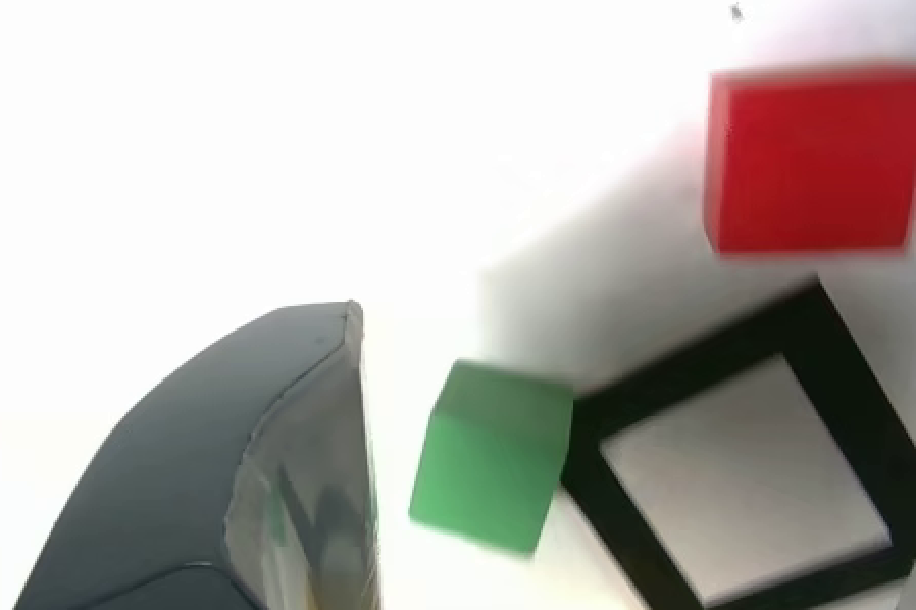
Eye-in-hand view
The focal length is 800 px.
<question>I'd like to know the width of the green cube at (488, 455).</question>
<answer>39 mm.</answer>
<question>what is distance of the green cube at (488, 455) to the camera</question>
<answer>230 mm.</answer>
